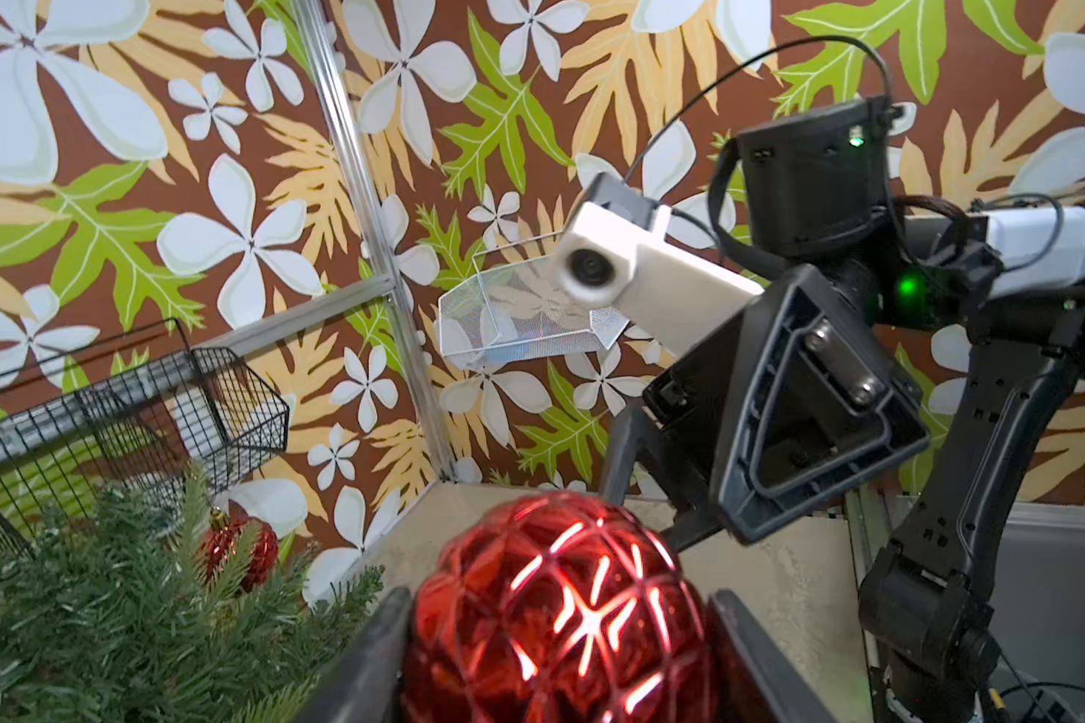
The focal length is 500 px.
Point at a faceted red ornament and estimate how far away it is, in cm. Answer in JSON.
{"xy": [558, 669], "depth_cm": 6.7}
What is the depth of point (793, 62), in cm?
56.4
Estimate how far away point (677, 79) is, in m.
0.619
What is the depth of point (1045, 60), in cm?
48.5
